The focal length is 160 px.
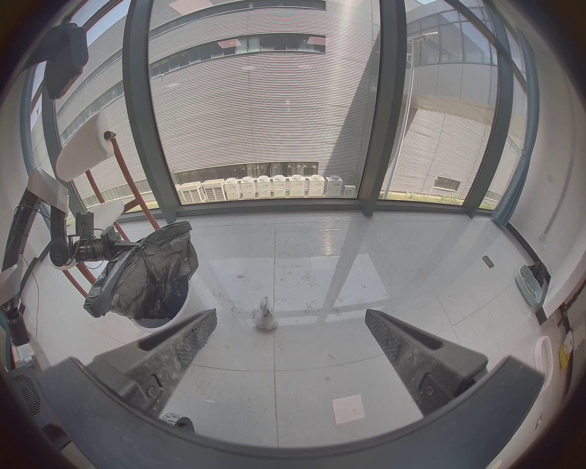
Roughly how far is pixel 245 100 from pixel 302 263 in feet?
3.175

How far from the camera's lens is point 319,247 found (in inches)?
34.09

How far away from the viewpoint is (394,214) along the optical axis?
1153 mm

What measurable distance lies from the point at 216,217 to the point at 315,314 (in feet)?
3.025

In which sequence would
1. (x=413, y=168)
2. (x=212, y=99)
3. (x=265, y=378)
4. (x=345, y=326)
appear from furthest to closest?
(x=413, y=168) > (x=212, y=99) > (x=345, y=326) > (x=265, y=378)

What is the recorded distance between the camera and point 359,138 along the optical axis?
895 millimetres

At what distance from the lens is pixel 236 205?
1.084m

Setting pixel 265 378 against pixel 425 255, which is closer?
pixel 265 378

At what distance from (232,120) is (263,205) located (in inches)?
23.10

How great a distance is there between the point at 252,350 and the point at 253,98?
1.214m

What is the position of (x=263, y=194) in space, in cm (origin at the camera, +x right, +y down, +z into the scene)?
(-21.7, -30.4, 112.6)

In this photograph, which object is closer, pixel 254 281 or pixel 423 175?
pixel 254 281

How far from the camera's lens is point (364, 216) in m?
1.117

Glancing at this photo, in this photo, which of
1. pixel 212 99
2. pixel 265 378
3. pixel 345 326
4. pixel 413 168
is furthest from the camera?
pixel 413 168

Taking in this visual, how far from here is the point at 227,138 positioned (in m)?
0.851

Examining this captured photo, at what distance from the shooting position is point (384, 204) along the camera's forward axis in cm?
113.3

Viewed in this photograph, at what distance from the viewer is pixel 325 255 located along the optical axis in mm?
822

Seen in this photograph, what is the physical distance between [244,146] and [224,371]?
3.733 feet

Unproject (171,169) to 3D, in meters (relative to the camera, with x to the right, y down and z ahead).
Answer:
(-0.877, -0.482, 0.920)

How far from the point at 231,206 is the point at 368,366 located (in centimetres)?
116.6

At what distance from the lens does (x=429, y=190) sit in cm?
114.1

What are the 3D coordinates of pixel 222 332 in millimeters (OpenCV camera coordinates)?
(-272, 366, 518)

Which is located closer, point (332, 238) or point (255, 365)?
point (255, 365)
